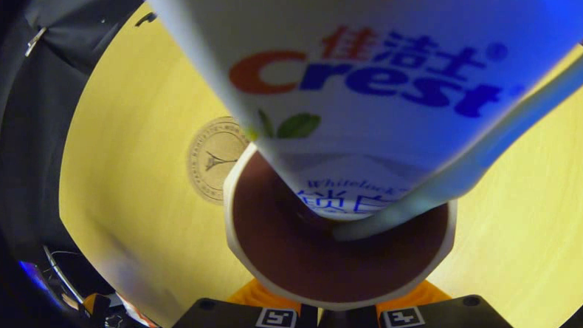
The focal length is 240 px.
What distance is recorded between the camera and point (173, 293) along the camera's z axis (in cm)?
25.5

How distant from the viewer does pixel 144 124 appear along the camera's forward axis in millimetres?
284

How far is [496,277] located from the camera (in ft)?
0.48

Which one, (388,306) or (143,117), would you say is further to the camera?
(143,117)

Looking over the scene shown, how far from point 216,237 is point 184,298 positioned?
0.14 m

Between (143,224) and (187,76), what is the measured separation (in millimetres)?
230

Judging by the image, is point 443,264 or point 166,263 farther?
point 166,263

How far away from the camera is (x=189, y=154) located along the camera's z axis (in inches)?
9.96

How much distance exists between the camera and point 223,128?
24.2cm

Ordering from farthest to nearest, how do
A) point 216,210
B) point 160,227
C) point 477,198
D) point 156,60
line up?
point 156,60 → point 160,227 → point 216,210 → point 477,198

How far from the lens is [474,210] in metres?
0.16

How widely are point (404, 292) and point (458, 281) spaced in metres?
0.16

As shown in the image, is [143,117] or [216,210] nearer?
[216,210]

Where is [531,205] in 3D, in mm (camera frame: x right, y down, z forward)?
(233, 57, 141)

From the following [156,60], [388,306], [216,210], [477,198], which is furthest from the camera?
[156,60]

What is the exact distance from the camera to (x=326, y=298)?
0.08 m

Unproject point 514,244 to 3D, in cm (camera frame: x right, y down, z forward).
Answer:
(21.3, 10.2, 14.4)

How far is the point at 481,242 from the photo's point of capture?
15.8 cm

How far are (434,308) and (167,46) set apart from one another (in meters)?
0.43

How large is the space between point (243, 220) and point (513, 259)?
25.9 cm

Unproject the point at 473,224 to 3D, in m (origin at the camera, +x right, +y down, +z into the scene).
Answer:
(0.160, 0.069, 0.163)

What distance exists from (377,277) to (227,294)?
0.22 m

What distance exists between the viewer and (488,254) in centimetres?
15.3
